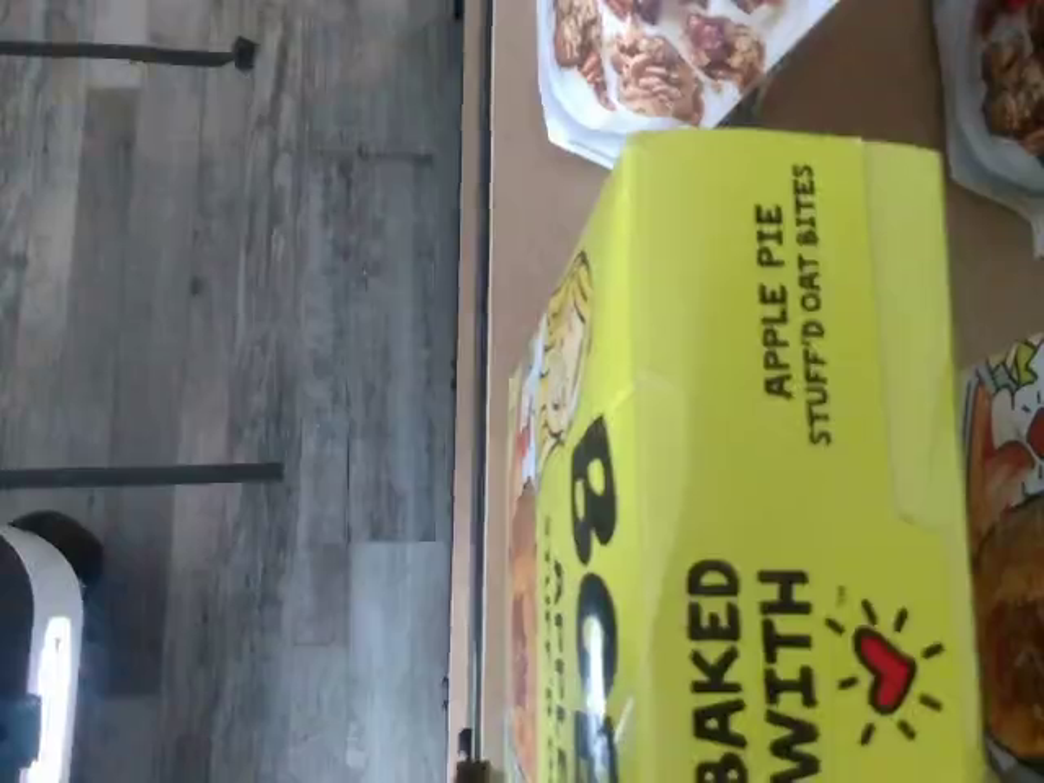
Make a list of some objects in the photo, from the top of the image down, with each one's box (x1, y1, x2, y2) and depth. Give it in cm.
1. snack package: [535, 0, 837, 168], 26.2 cm
2. snack package: [935, 0, 1044, 256], 29.4 cm
3. snack package: [504, 130, 987, 783], 12.9 cm

